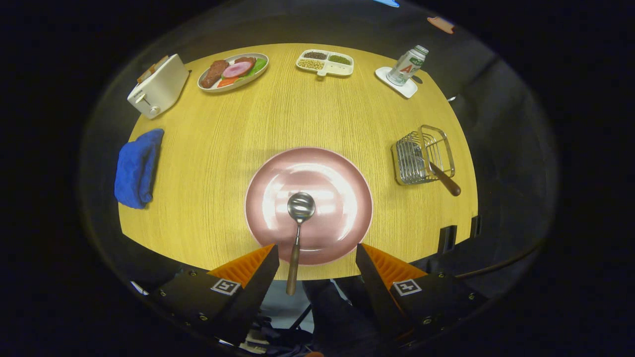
For the plate at pixel (342, 168) versus the point at (216, 278), closer to the camera is the point at (216, 278).
From where the picture was taken, the table at pixel (213, 148) is about 0.254 metres away.
The spoon at pixel (297, 233) has a depth from the camera of 0.239 metres.
The distance from the camera to the point at (228, 87) comes out to 0.262 metres.
From where the picture was taken, the point at (299, 120) is about 0.294 metres away.
Measured from the camera, the closer of the point at (372, 223) and the point at (336, 252) is the point at (336, 252).
In camera coordinates, the point at (377, 218) has a depth of 0.284 metres.
Judging by eye, the point at (296, 66) is 0.327 metres from the camera.
